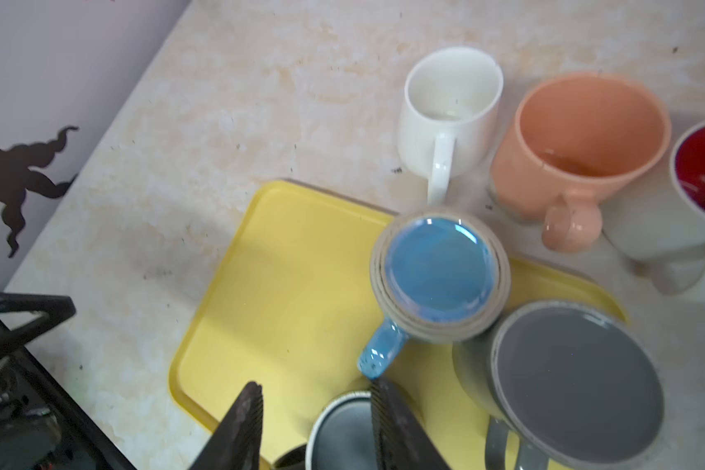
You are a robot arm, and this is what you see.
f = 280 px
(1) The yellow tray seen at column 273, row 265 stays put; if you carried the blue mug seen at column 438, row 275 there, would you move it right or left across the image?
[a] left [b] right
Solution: a
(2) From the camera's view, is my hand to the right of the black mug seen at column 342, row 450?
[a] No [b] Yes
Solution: a
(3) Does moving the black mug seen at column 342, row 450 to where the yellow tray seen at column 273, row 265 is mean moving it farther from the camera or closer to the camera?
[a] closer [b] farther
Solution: b
